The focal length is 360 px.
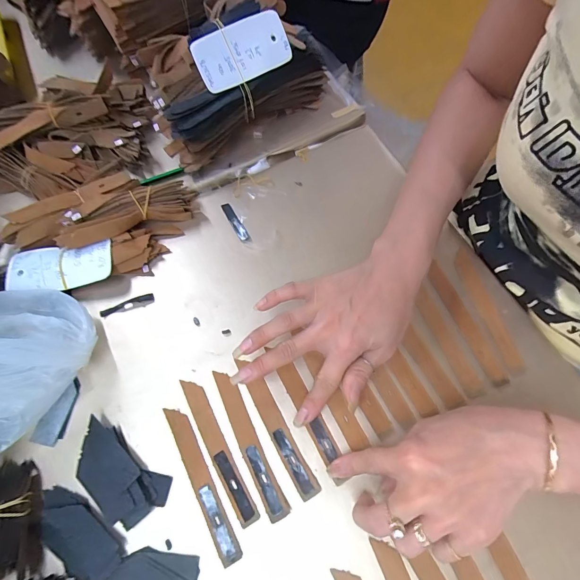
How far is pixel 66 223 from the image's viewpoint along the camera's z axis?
356 millimetres

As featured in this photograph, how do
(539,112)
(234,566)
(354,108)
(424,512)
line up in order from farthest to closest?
(354,108), (234,566), (424,512), (539,112)

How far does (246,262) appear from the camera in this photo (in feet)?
1.24

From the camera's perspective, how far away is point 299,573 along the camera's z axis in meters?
0.26

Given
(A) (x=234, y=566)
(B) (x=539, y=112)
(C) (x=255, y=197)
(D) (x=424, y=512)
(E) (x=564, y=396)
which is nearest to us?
(B) (x=539, y=112)

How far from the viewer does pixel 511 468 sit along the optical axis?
23.0cm

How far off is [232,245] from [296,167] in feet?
0.41

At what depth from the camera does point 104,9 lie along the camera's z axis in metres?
0.42

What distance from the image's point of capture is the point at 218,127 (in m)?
0.40

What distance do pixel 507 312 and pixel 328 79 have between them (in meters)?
0.35

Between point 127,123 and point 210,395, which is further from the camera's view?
point 127,123

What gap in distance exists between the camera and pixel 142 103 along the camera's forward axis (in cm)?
45.8

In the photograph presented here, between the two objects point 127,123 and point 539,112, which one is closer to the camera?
point 539,112

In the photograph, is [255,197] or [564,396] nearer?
[564,396]

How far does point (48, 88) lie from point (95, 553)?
510 millimetres

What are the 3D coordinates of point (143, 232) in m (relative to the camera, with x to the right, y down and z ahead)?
(-0.154, -0.061, 0.376)

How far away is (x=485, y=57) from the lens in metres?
0.31

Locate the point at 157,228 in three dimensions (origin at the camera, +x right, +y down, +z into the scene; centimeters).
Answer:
(-14.2, -6.6, 38.4)

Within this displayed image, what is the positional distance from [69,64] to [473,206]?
0.58 meters

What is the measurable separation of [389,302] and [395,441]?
11.5cm

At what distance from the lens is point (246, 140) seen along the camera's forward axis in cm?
43.6

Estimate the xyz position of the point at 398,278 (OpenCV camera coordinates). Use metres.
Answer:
(0.090, -0.010, 0.299)

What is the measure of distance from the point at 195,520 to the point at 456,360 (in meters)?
0.26
